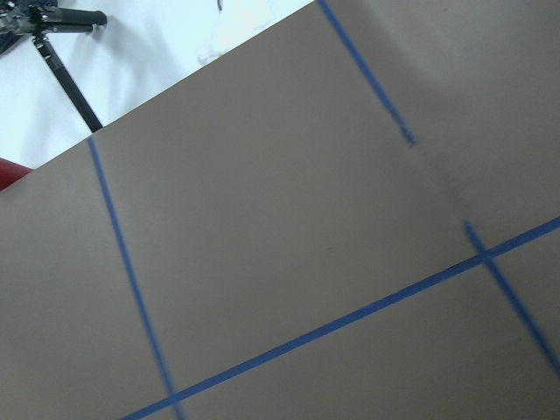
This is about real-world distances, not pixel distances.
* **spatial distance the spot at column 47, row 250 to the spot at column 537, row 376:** 61.0 cm
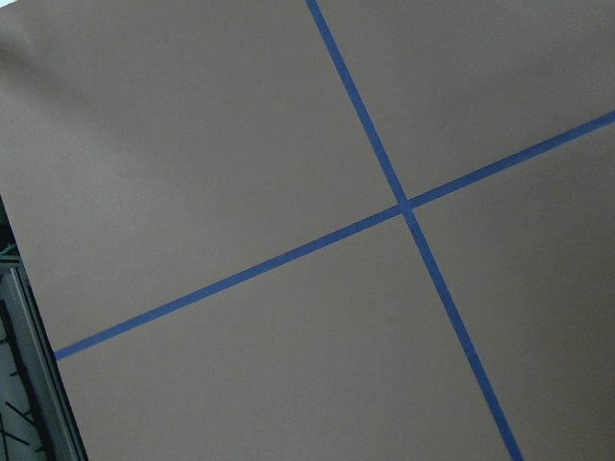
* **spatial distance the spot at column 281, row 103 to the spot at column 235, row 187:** 9.8 cm
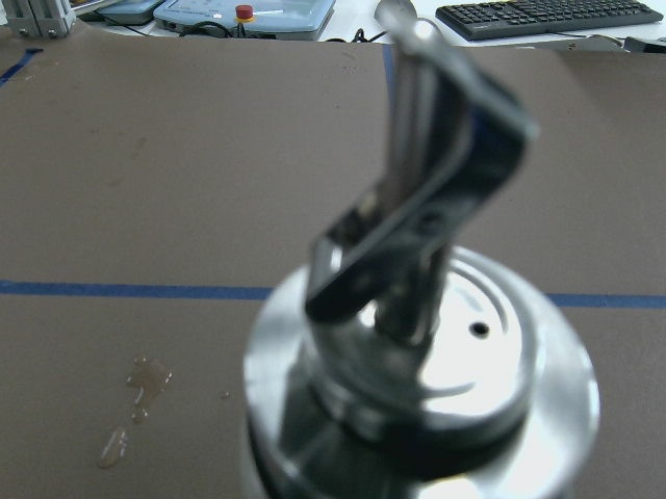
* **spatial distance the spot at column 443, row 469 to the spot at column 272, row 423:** 4.8 cm
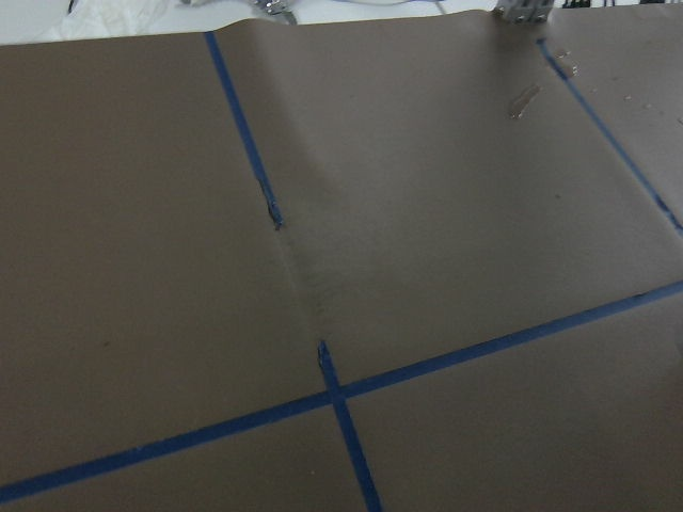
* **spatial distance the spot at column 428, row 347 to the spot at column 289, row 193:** 13.8 cm
